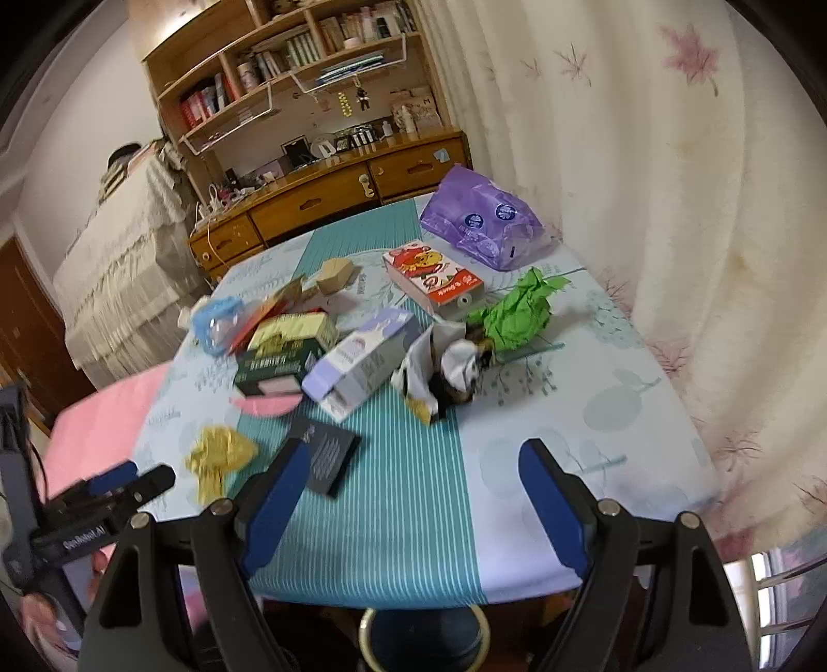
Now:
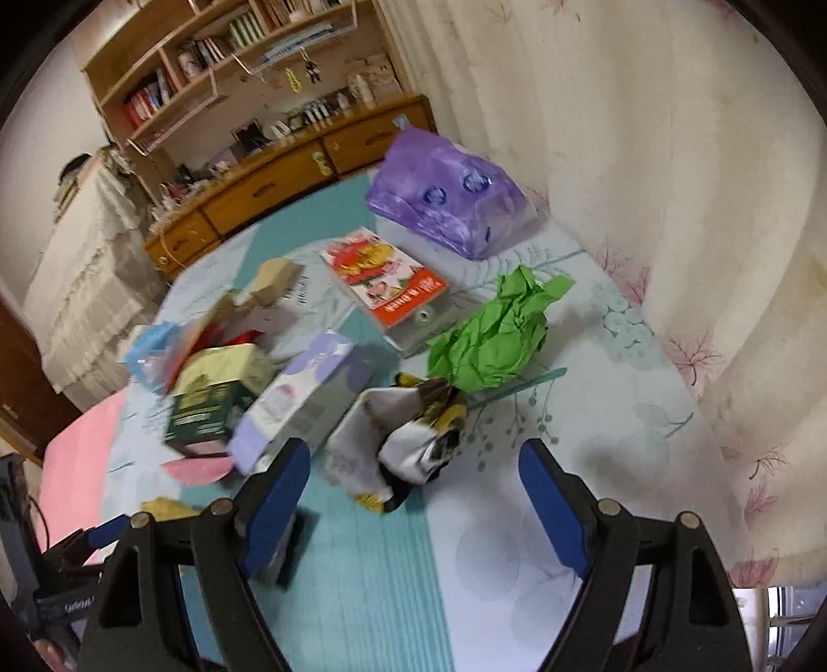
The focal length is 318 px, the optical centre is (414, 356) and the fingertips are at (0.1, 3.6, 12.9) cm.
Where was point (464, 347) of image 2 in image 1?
[493, 319]
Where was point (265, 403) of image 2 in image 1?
[340, 350]
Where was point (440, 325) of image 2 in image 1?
[474, 310]
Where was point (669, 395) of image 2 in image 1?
[641, 365]
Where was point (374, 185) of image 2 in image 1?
[427, 208]
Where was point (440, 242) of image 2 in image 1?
[475, 257]
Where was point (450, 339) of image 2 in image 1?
[483, 314]
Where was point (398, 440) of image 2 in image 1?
[453, 350]
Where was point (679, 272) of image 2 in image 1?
[656, 286]
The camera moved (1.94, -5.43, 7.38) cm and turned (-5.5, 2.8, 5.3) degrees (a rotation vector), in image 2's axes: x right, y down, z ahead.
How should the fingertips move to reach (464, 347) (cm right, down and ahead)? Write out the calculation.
Match in image 1: (493, 319)
Lens distortion: small
Corrected for the turn = (493, 319) rotated by (5.5, -2.8, -5.3) degrees = (473, 282)
Parallax in y = 282 - 347 = -65 px
Pixels from centre = 282 - 356 = -74 px
Depth = (focal length * move down - pixels from centre * move ahead) / parallax = (318 * (-5.43) - (-74) * 7.38) / (-65) = (-1726.74 - (-546.12)) / (-65) = -1180.62 / (-65) = 18.2 cm
Right of the camera = (x - centre x) * depth / focal length = (464 - 414) * 18.2 / 318 = 2.9 cm
Down from the camera = (y - centre y) * depth / focal length = (347 - 356) * 18.2 / 318 = -0.5 cm
Offset = (right, down, depth) - fingertips = (2.9, -0.5, 18.2) - (0.1, 3.6, 12.9) = (2.8, -4.1, 5.3) cm
Between the fingers? no
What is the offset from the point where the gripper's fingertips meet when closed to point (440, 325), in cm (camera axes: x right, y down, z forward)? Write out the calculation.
Match in image 1: (474, 310)
Lens distortion: small
Corrected for the turn = (474, 310) rotated by (5.5, -2.8, -5.3) degrees = (453, 274)
Parallax in y = 274 - 325 = -51 px
Pixels from centre = 274 - 356 = -82 px
Depth = (focal length * move down - pixels from centre * move ahead) / parallax = (318 * (-5.43) - (-82) * 7.38) / (-51) = (-1726.74 - (-605.16)) / (-51) = -1121.58 / (-51) = 22.0 cm
Right of the camera = (x - centre x) * depth / focal length = (440 - 414) * 22.0 / 318 = 1.8 cm
Down from the camera = (y - centre y) * depth / focal length = (325 - 356) * 22.0 / 318 = -2.1 cm
Offset = (right, down, depth) - fingertips = (1.8, -2.1, 22.0) - (0.1, 3.6, 12.9) = (1.7, -5.7, 9.1) cm
Between the fingers? no
